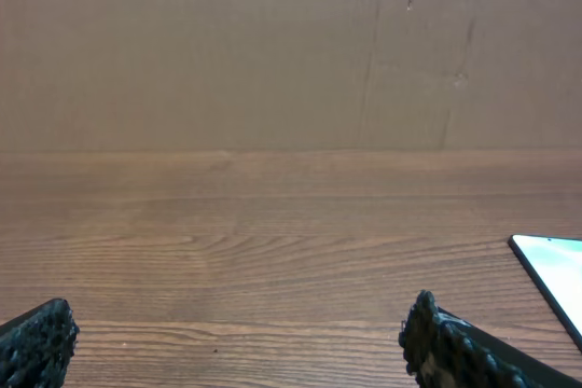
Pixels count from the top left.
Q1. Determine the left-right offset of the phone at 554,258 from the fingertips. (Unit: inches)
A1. Should be 12.2 inches right.

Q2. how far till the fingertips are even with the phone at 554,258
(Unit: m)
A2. About 0.214 metres along the axis.

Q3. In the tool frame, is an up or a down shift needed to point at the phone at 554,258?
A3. Move down.

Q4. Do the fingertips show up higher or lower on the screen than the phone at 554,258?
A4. In the picture, the fingertips appear lower than the phone at 554,258.

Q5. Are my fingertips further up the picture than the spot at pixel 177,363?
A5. Yes.

